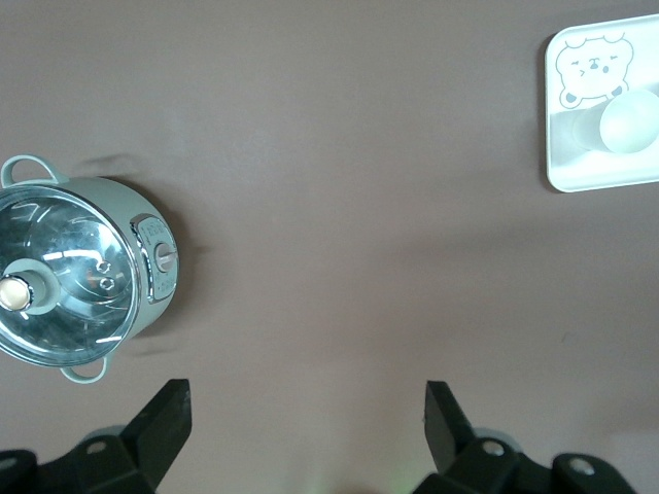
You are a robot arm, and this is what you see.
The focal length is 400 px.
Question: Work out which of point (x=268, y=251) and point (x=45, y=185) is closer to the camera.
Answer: point (x=45, y=185)

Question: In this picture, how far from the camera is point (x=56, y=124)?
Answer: 23.4 inches

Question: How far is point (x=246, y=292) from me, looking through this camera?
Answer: 25.2 inches

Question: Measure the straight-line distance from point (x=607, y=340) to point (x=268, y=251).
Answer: 22.0 inches

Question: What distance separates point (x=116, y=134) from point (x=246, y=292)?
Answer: 12.1 inches

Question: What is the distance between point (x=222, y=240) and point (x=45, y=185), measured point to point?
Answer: 9.3 inches

